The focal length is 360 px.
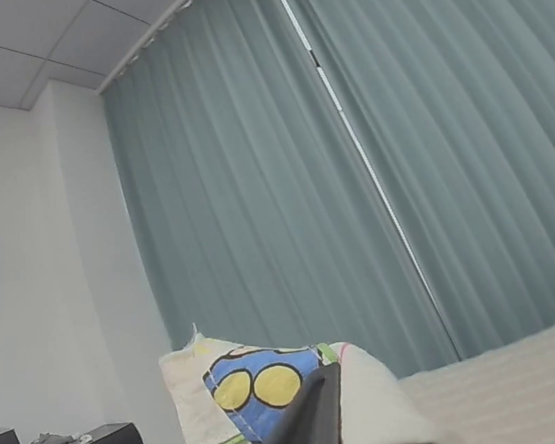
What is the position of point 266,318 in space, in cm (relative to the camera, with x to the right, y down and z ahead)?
(-6.6, 50.9, 190.3)

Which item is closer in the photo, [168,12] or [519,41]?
[519,41]

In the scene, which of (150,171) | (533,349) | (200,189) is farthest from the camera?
(150,171)

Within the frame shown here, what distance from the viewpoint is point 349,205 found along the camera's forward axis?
160.2cm

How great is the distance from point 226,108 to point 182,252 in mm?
909

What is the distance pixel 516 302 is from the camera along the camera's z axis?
4.071 ft

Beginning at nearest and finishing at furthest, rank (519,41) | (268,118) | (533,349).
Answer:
(533,349)
(519,41)
(268,118)

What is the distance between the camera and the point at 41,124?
2.403m

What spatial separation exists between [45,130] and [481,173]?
2777 mm

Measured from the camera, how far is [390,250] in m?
1.512

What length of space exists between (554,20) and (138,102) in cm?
254.7

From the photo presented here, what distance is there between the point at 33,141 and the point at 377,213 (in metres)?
2.562

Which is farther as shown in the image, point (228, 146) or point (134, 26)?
point (134, 26)

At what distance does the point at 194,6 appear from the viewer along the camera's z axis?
2125 millimetres

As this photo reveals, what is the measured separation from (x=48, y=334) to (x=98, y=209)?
86.1cm

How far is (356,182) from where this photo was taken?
5.192ft

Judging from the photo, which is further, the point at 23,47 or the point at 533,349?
the point at 23,47

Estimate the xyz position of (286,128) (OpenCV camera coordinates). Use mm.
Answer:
(42, -465, 1762)

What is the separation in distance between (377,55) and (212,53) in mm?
1046

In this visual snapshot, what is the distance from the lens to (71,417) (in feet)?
6.408

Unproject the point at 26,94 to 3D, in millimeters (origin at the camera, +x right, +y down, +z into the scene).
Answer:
(-1953, -907, 2377)

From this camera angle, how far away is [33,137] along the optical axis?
2.485 metres

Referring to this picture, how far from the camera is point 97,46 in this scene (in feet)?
7.462
